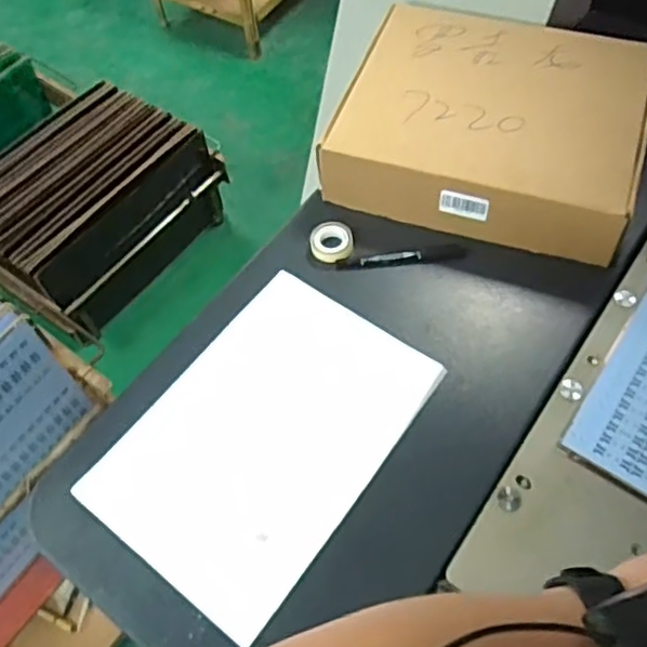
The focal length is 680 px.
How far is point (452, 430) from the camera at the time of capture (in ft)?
1.99

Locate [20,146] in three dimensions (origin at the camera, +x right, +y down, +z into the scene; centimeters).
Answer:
(-74.1, -43.3, 165.1)

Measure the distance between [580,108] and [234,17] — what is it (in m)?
1.74

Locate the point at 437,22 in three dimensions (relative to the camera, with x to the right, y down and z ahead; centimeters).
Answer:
(13.8, -36.4, 79.8)

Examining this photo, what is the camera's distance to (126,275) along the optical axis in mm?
1625

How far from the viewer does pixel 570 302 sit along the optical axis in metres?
0.68

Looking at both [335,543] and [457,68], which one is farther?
[457,68]

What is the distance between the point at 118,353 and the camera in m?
1.65

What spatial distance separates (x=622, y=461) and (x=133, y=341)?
4.334ft

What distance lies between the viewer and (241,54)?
7.344 feet

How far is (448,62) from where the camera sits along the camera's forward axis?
0.76 metres

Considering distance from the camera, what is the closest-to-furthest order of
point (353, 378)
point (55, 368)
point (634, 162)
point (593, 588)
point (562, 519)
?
1. point (593, 588)
2. point (562, 519)
3. point (634, 162)
4. point (55, 368)
5. point (353, 378)

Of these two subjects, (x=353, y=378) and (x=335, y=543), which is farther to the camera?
(x=353, y=378)

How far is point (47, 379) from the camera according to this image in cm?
73.1

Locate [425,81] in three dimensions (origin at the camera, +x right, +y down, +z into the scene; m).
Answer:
(0.115, -0.271, 0.743)

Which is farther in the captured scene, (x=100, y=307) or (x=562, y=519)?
(x=100, y=307)

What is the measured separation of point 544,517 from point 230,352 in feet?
2.07

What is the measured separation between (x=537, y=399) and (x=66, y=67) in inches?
83.34

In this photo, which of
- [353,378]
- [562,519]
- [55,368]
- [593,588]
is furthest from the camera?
[353,378]

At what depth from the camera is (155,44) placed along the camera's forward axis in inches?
88.69

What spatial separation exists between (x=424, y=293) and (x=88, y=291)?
1067 millimetres

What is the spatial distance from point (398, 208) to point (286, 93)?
163.9 cm

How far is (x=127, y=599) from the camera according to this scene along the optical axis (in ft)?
1.87
